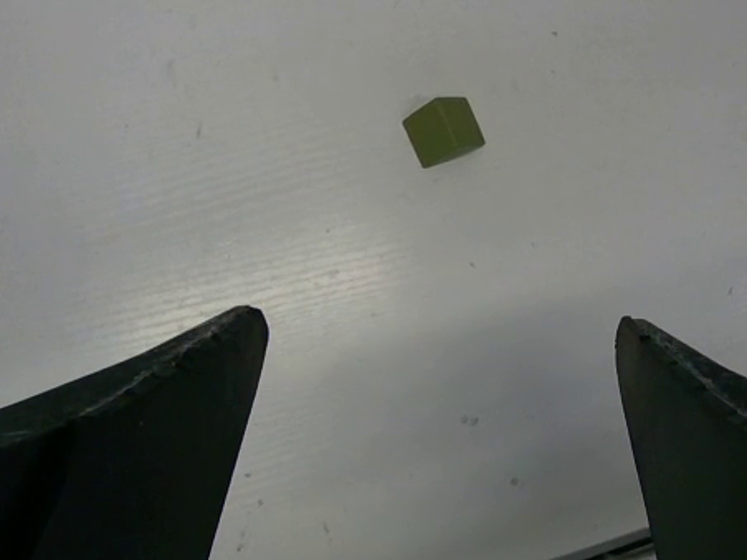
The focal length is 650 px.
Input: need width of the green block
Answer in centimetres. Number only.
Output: 3.7
